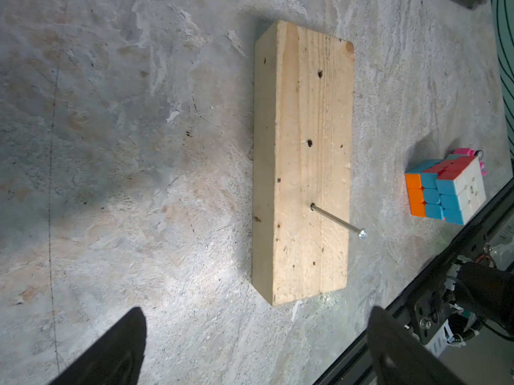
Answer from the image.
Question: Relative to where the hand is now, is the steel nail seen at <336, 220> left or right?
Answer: right

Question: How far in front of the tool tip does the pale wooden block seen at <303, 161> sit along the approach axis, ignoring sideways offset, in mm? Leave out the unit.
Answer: 113

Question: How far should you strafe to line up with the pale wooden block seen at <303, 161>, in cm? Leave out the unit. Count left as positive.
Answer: -3.8

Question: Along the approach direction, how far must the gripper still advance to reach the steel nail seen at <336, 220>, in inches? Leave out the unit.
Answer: 3.0

